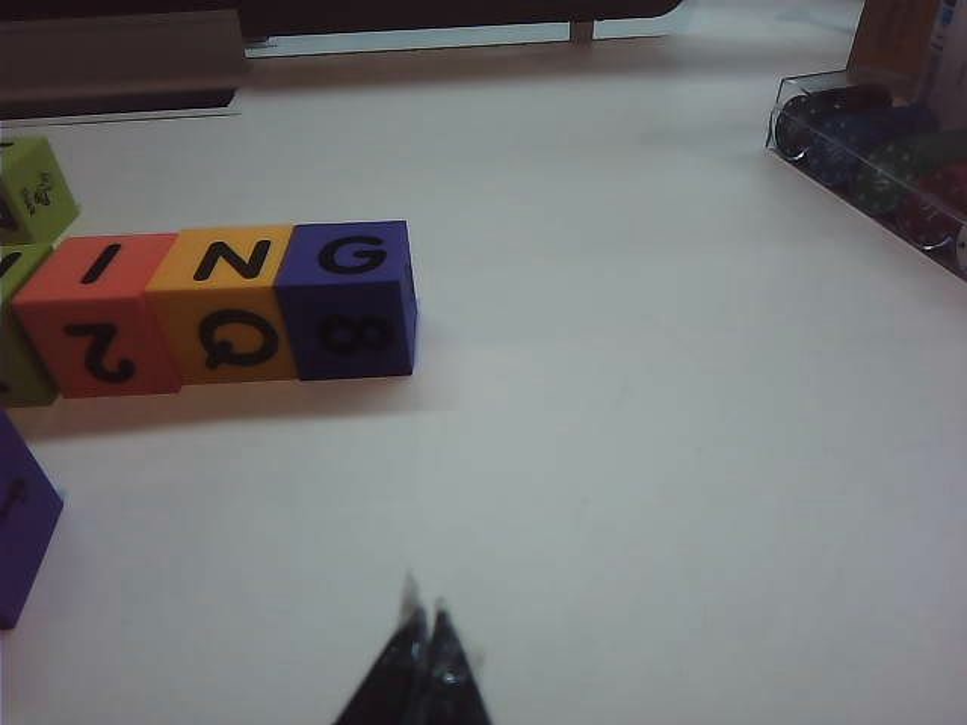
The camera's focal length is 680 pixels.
Determine the axial distance between the fingertips and the blue block @ x=343, y=280. A rough figure will do. Don't use digits. Answer: Eight inches
Depth to the yellow block @ x=209, y=290, please. A rough figure will do. Don't use digits. Answer: Eleven inches
Robot self-check: advance 2.9 inches in gripper direction; still short of the red-orange cube @ x=85, y=316? Answer: Yep
